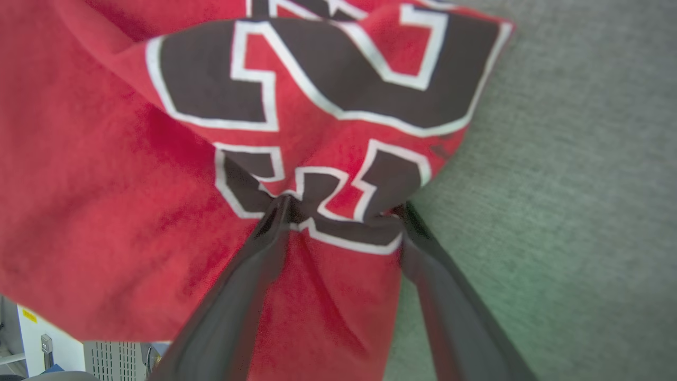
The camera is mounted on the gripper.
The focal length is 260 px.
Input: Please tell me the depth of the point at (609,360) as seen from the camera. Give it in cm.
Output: 7.9 centimetres.
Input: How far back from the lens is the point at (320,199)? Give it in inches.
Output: 3.5 inches.
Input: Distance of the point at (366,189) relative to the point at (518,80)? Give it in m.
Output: 0.050 metres.
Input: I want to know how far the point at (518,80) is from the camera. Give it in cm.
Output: 6.8 centimetres.
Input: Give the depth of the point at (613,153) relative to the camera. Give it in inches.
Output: 2.6 inches.
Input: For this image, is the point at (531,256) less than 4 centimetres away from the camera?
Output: No.
